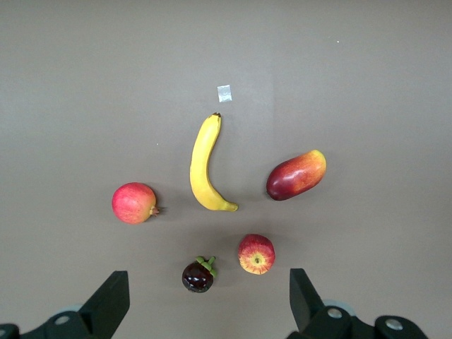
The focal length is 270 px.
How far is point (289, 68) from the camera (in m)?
0.507
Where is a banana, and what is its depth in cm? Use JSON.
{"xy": [205, 166], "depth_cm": 51.4}
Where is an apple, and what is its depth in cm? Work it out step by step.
Pixel: (256, 253)
Opposite edges: (256, 234), (256, 274)
Span in the image = 274 - 234 = 40 px
Real span: about 7.0 cm
Distance = focal length * real span / span in the image = 270 * 7.0 / 40 = 47.2 cm
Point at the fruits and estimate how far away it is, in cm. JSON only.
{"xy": [198, 277], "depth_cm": 51.7}
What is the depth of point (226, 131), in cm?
52.6
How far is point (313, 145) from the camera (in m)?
0.524
